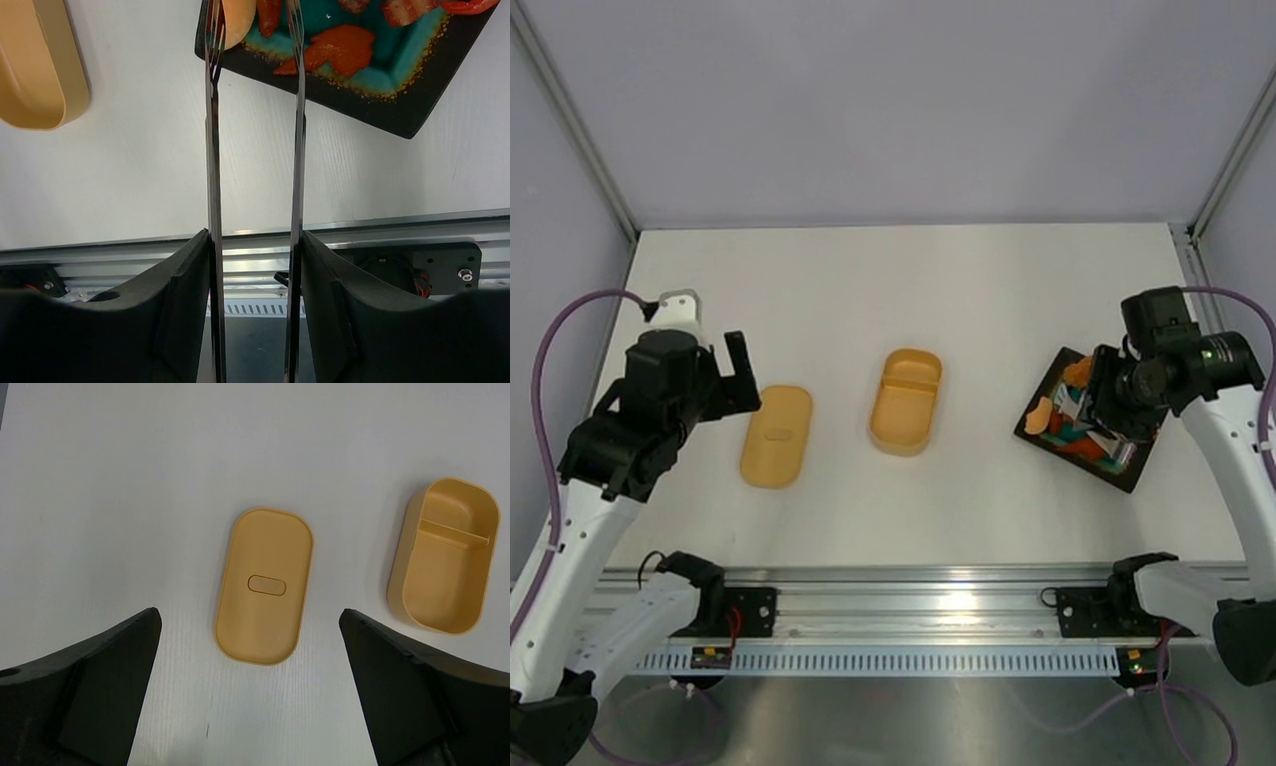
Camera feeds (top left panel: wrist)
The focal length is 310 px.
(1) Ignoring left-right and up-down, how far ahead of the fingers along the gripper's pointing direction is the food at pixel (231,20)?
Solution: Approx. 7.4 in.
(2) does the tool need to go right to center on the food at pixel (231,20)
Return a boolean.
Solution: false
